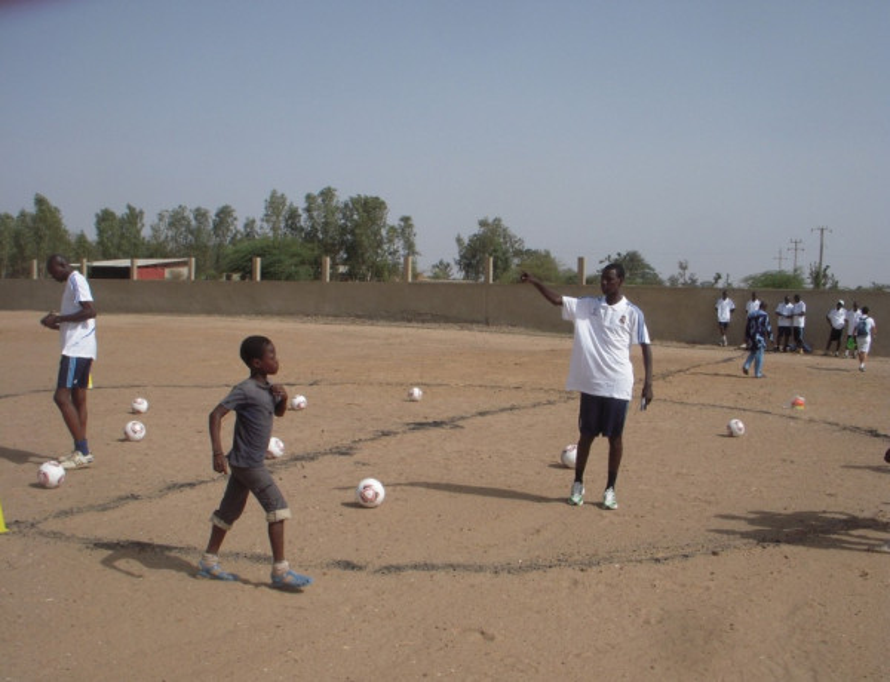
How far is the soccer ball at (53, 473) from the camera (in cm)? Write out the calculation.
Opposite edges: (37, 475), (65, 475)
Actual size ≈ 24.7 cm
Size in the image = 65 - 37 = 28 px
Focal length ≈ 830 px
Depth = focal length · actual size / size in the image = 830 · 24.7 / 28 = 732.2 cm
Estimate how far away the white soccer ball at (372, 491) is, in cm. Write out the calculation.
Opposite edges: (370, 477), (370, 508)
Actual size ≈ 24.6 cm
Size in the image = 508 - 477 = 31 px
Depth = focal length · actual size / size in the image = 830 · 24.6 / 31 = 658.6 cm
